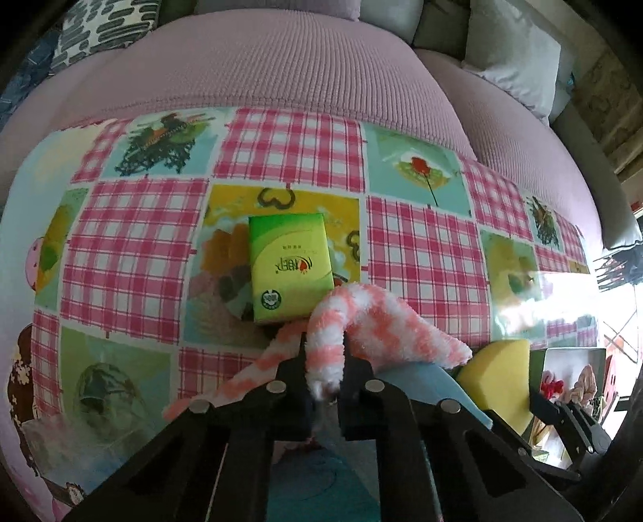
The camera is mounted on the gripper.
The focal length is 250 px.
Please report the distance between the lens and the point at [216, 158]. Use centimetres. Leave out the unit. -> 17.1
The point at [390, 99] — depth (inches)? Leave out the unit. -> 9.9
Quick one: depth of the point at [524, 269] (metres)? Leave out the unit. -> 0.212
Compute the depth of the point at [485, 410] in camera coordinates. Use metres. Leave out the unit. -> 0.128
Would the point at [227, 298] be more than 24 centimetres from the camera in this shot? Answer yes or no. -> No
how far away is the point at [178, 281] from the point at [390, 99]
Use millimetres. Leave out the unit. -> 316
